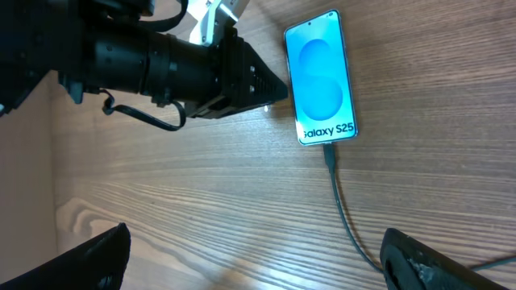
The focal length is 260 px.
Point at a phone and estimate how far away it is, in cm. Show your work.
Pixel: (314, 37)
Opposite edges: (310, 19), (328, 142)
Span in pixels = √((328 − 310)² + (142 − 19)²) = 124 px
True span ≈ 14.7 cm
Distance = focal length × true span / span in pixels = 260 × 14.7 / 124 = 30.8 cm
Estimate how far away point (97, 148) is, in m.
0.619
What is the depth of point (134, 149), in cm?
53.1
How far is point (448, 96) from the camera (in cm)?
24.5
